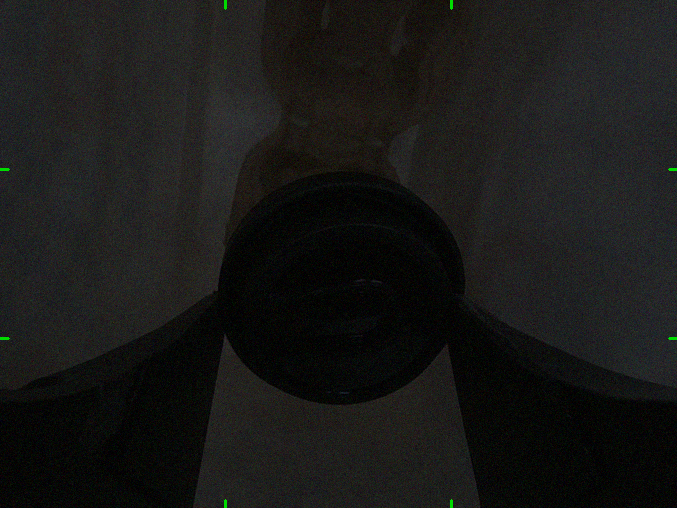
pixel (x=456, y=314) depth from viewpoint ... 13.6 centimetres.
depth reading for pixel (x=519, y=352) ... 9.1 centimetres.
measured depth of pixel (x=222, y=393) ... 33.1 centimetres.
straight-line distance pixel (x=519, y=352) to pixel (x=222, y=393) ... 29.2 centimetres.
